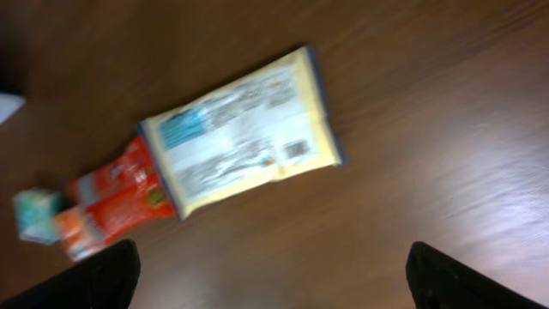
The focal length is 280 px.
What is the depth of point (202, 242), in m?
0.402
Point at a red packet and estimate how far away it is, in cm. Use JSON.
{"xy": [118, 196], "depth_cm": 36.8}
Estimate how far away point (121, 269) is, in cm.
8.4
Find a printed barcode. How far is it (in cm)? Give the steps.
Position in the image: (296, 149)
Endpoints: (285, 152), (307, 146)
Apparent size = sqrt((307 - 285)**2 + (152 - 146)**2) = 23 px
Real size ~ 2.5 cm
Depth = focal length * real size / apparent size = 280 * 2.5 / 23 = 30.4 cm
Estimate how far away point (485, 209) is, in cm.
31.6
